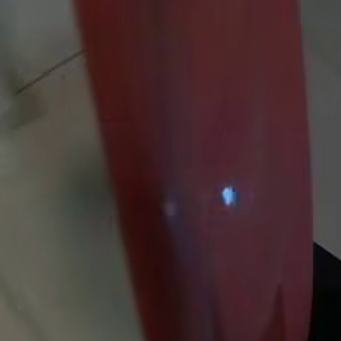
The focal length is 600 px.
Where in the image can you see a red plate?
(192, 134)

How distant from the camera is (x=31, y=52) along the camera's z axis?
89.6 centimetres

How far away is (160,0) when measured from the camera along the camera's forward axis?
77 millimetres

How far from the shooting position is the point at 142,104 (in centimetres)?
7.1

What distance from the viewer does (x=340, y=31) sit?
864 millimetres
